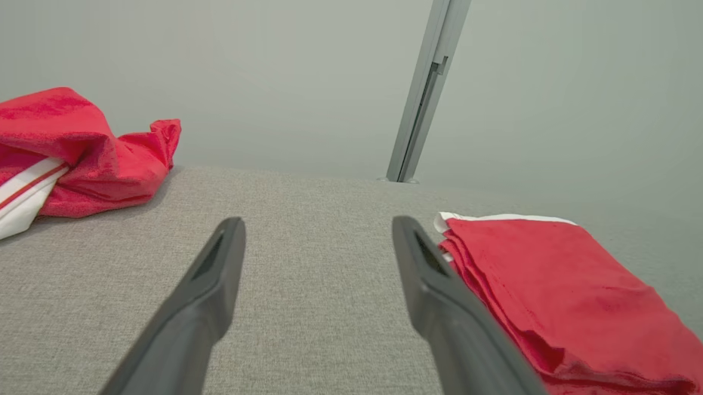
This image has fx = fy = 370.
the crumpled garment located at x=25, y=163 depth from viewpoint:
0.259 metres
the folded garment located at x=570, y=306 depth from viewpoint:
0.262 metres
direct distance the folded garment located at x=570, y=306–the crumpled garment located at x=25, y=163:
0.402 metres
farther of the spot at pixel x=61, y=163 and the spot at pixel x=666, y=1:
the spot at pixel x=666, y=1
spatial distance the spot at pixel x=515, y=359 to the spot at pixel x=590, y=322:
0.239 metres
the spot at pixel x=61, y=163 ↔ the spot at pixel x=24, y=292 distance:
0.103 metres
